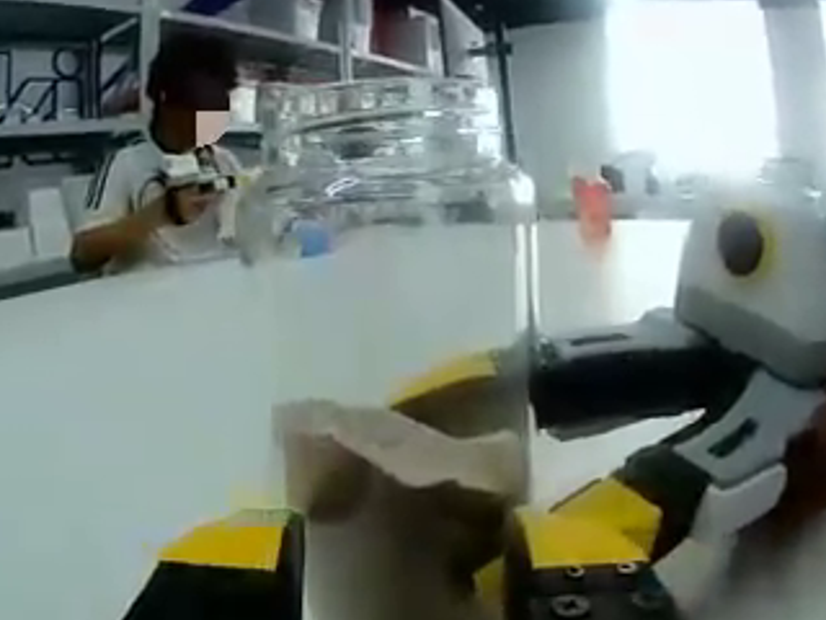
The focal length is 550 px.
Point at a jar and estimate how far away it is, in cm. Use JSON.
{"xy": [388, 213], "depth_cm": 9.9}
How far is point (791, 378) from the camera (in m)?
0.157
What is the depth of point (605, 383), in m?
0.194
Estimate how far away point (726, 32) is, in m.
4.078
